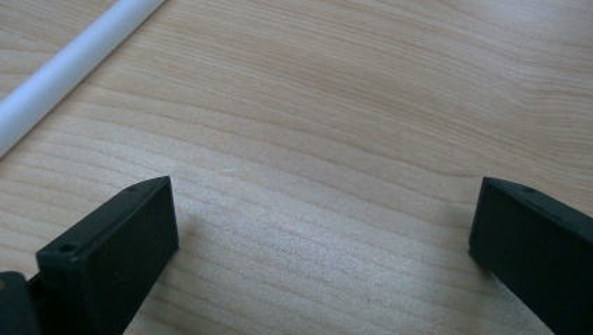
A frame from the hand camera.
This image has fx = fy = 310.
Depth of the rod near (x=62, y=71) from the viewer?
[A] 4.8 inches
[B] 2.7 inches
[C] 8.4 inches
A
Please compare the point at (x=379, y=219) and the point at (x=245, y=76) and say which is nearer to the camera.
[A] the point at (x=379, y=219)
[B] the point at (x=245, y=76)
A
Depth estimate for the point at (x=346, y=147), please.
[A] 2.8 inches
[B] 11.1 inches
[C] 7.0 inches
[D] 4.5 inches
D
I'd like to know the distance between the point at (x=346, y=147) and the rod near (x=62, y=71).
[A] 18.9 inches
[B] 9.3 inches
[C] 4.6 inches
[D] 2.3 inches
C
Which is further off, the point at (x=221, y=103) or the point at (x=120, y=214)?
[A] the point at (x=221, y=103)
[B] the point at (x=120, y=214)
A
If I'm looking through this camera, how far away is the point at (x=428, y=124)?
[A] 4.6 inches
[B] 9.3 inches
A
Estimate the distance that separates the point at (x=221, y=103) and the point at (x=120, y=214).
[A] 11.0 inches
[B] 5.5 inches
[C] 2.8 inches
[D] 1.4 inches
C
